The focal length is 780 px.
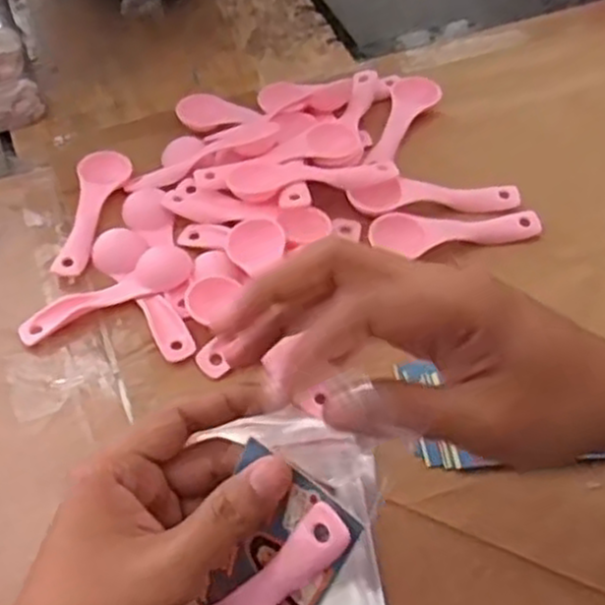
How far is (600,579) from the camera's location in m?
0.39

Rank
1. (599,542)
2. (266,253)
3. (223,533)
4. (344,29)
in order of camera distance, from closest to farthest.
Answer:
(223,533) → (599,542) → (266,253) → (344,29)

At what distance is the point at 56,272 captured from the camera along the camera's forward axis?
1.581ft

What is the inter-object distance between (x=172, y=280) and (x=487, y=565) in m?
0.24

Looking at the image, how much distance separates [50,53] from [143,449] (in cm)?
44.7

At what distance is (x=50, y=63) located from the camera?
2.078 ft

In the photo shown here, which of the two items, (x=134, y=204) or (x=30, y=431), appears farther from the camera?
(x=134, y=204)

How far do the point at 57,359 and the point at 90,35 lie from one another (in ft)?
1.09

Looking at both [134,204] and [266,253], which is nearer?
[266,253]

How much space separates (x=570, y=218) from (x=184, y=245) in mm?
254

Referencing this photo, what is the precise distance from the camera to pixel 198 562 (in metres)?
0.29

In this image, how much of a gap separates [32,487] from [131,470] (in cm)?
12.0

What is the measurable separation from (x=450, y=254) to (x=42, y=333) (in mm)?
259

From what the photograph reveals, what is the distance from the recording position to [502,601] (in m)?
0.38

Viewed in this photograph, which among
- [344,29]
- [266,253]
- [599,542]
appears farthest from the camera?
[344,29]

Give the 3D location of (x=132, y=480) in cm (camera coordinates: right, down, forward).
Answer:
(-6.9, 7.2, 30.6)

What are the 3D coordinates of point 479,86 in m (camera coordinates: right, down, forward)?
(0.130, -0.160, 0.605)

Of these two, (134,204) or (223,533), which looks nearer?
(223,533)

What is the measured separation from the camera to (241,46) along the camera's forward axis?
2.141ft

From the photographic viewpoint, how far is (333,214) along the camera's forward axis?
521 millimetres

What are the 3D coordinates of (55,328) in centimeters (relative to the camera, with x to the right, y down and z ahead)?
(-14.9, 1.5, 45.8)

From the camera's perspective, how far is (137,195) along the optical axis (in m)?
0.52

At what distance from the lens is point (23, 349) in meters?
0.45
